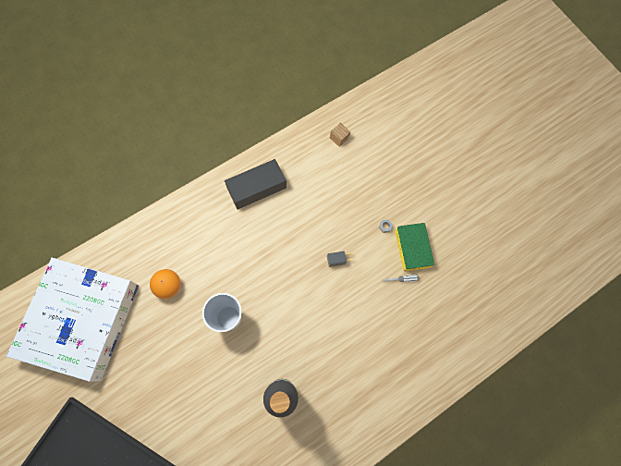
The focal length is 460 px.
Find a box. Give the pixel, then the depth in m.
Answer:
[74, 321], 0.893 m

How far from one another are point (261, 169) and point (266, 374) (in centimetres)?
42.8

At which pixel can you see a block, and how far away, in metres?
(339, 134), 1.058 metres

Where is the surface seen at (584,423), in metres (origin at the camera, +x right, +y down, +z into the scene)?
(0.925, 0.640, 1.562)

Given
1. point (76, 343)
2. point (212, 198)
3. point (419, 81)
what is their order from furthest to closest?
1. point (419, 81)
2. point (212, 198)
3. point (76, 343)

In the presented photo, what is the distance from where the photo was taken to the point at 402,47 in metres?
1.951

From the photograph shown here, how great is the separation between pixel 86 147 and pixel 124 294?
1071 mm

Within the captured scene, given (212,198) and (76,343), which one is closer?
(76,343)

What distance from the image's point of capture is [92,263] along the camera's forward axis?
983mm

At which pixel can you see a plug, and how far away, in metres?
[337,259], 0.982 metres

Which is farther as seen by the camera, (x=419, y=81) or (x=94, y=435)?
(x=419, y=81)

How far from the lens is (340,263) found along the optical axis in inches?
38.84

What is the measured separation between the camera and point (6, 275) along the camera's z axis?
161.3 centimetres

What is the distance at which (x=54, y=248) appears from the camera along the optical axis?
164.7 centimetres

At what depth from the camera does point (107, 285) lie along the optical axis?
91.5 centimetres

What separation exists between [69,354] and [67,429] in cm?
14.7

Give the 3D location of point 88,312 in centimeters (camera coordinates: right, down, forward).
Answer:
(-42.8, 15.2, 89.9)

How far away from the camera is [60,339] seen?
882mm

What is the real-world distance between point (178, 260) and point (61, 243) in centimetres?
89.2

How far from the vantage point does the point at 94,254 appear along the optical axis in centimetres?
98.9
